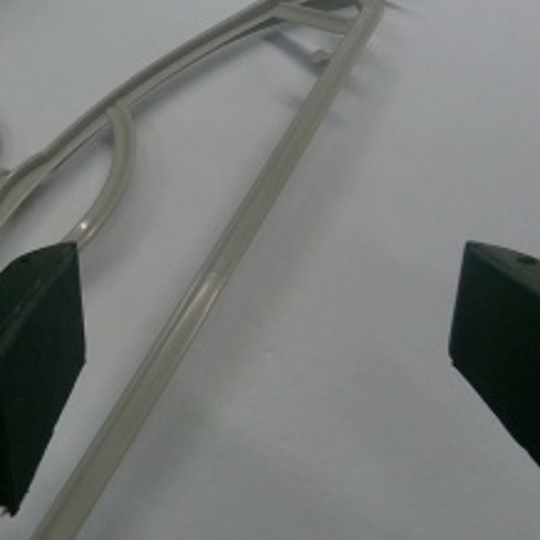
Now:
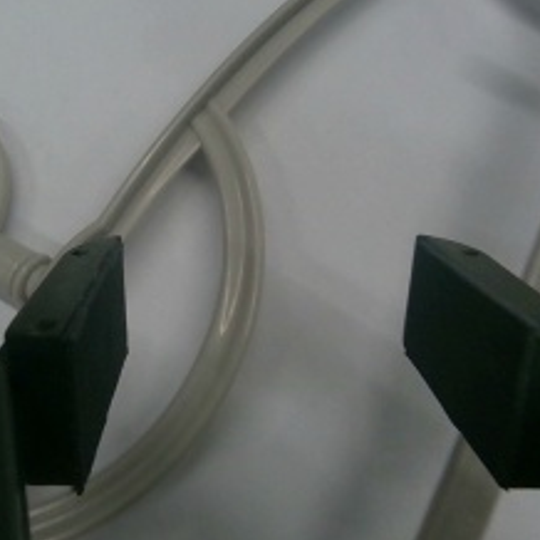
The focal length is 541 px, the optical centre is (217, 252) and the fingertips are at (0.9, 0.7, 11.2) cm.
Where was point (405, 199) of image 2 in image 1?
[231, 155]
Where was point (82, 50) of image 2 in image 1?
[52, 81]
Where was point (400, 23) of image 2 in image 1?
[240, 74]
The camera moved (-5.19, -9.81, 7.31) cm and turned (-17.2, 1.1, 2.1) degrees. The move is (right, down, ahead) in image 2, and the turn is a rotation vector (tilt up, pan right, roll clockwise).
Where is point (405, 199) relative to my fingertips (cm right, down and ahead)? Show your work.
Same point in image 1: (231, 155)
Lens distortion: small
With the camera's turn undone = (231, 155) rotated by (17.2, -1.1, -2.1) degrees = (214, -28)
Parallax in y = -28 − 199 = -227 px
Pixels from centre = -28 − 252 = -280 px
Depth = (focal length × move down − pixels from centre × move ahead) ÷ parallax = (541 × (-9.81) − (-280) × 7.31) ÷ (-227) = (-5307.21 − (-2046.8)) ÷ (-227) = -3260.41 ÷ (-227) = 14.4 cm
Right of the camera = (x − centre x) × depth ÷ focal length = (405 − 217) × 14.4 ÷ 541 = 5.0 cm
Down from the camera = (y − centre y) × depth ÷ focal length = (199 − 252) × 14.4 ÷ 541 = -1.4 cm
Offset = (right, down, depth) − fingertips = (5.0, -1.4, 14.4) − (0.9, 0.7, 11.2) = (4.1, -2.1, 3.2) cm
Is that point where the fingertips would close? no
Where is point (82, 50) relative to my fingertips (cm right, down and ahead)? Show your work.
Same point in image 1: (52, 81)
Lens distortion: small
With the camera's turn undone = (52, 81) rotated by (17.2, -1.1, -2.1) degrees = (3, -117)
Parallax in y = -117 − 50 = -167 px
Pixels from centre = -117 − 252 = -369 px
Depth = (focal length × move down − pixels from centre × move ahead) ÷ parallax = (541 × (-9.81) − (-369) × 7.31) ÷ (-167) = (-5307.21 − (-2697.39)) ÷ (-167) = -2609.82 ÷ (-167) = 15.6 cm
Right of the camera = (x − centre x) × depth ÷ focal length = (82 − 217) × 15.6 ÷ 541 = -3.9 cm
Down from the camera = (y − centre y) × depth ÷ focal length = (50 − 252) × 15.6 ÷ 541 = -5.8 cm
Offset = (right, down, depth) − fingertips = (-3.9, -5.8, 15.6) − (0.9, 0.7, 11.2) = (-4.8, -6.5, 4.4) cm
Is that point where the fingertips would close? no
